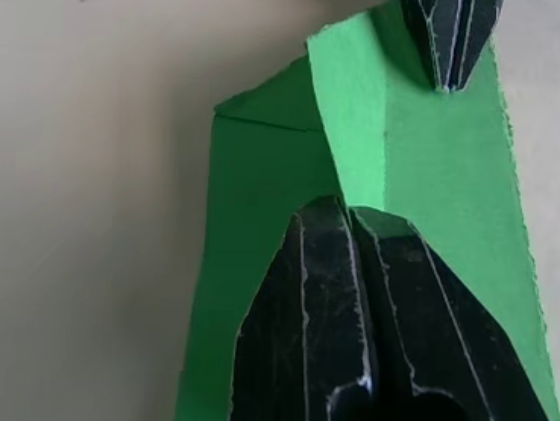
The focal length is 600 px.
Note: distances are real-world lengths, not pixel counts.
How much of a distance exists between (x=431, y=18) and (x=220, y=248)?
0.230 feet

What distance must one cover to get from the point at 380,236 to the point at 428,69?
0.243ft

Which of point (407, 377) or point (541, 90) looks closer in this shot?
point (407, 377)

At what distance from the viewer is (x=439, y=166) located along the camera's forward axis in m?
0.136

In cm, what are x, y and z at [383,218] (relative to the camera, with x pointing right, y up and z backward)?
(1.6, -0.1, -9.2)

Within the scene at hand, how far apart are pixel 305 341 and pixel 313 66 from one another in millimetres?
69

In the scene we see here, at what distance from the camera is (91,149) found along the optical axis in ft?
0.402

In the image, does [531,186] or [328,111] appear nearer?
[328,111]

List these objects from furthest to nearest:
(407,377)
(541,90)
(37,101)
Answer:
(541,90)
(37,101)
(407,377)

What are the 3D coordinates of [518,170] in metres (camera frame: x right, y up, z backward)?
(0.057, 0.009, -0.139)

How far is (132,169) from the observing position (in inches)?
4.82

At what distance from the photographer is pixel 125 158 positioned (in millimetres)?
123

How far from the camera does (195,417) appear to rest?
0.106 m

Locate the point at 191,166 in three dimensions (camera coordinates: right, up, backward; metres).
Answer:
(-0.018, 0.009, -0.125)

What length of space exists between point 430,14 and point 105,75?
0.074 meters

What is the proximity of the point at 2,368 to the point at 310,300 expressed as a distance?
0.064m

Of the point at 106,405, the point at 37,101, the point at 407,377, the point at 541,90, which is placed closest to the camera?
the point at 407,377

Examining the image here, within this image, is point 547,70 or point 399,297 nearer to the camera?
point 399,297

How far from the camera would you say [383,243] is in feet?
0.260

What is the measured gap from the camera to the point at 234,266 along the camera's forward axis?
0.117 metres

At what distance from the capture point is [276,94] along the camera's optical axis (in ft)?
0.440

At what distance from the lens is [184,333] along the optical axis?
4.38 inches
